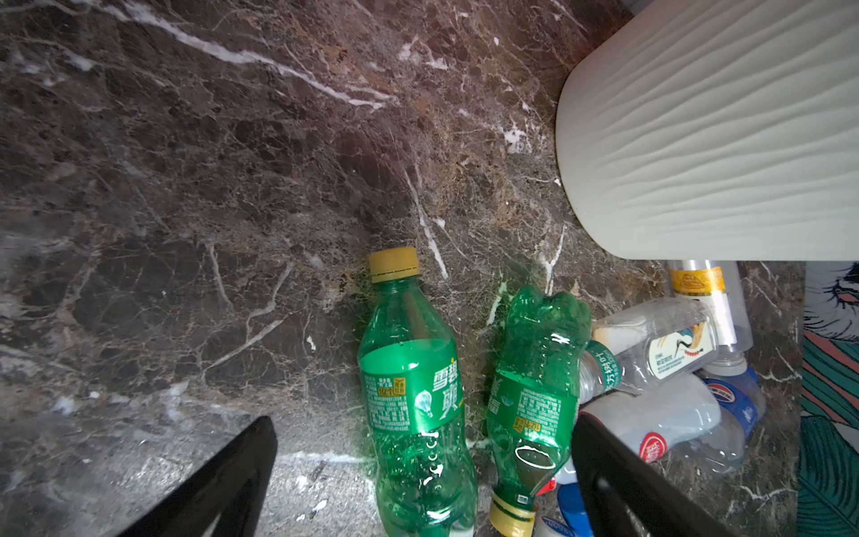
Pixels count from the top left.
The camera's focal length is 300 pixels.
To keep a tool well away from the yellow label at (693, 282), on which side of the green bottle at (407, 351) should it wait, left or right in the image? -> Left
Counting items across the picture from one side, which side, left or right, should you count from for the green bottle at (407, 351) to be counted after the blue label at (735, 401)? -> Right
If the yellow label at (693, 282) were pushed a little toward the left edge of the frame, would it get farther from the centre? -> No
Which side of the frame should the arm head for if it wants to avoid the blue label at (735, 401): left or right? -> Left
